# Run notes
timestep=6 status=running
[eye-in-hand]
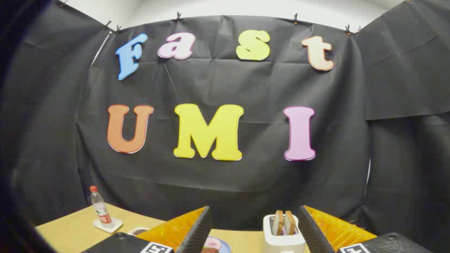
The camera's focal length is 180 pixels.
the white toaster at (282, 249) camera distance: 345 mm
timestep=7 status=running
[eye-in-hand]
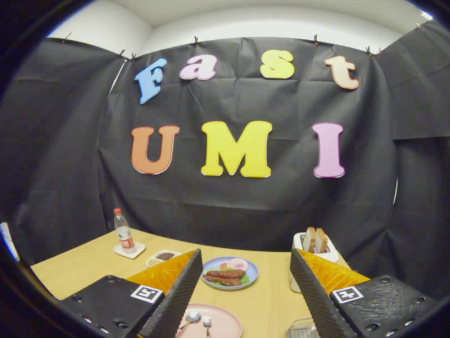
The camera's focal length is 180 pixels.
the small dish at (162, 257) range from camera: 585 mm
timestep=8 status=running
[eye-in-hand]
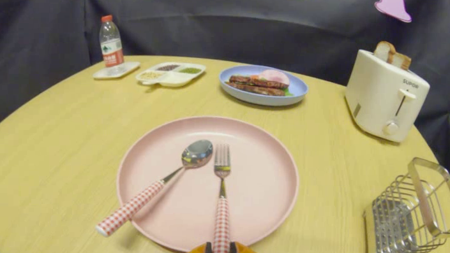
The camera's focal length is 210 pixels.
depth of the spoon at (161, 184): 195 mm
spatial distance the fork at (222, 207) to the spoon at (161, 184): 68 mm
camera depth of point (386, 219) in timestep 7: 630 mm
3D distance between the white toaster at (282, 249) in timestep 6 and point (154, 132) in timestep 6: 827 mm
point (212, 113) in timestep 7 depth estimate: 912 mm
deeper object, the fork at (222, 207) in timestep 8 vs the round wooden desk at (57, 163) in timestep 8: The round wooden desk
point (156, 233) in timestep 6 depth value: 90 mm
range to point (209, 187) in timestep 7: 876 mm
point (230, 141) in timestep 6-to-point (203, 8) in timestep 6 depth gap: 231 mm
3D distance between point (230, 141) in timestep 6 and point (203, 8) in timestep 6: 1211 mm
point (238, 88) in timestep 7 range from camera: 911 mm
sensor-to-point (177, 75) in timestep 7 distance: 961 mm
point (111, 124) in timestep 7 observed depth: 991 mm
